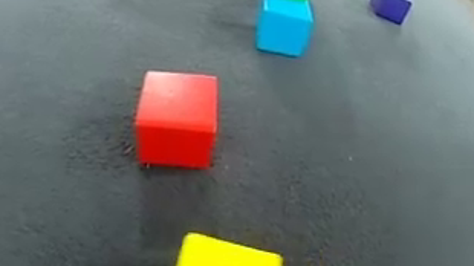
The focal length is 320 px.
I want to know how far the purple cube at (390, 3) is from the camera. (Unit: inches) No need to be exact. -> 9
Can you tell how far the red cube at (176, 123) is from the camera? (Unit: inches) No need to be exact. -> 5
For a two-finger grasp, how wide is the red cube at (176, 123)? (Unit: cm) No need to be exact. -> 3
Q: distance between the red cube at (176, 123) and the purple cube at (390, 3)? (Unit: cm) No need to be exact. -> 26
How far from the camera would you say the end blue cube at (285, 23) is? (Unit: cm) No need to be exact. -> 17
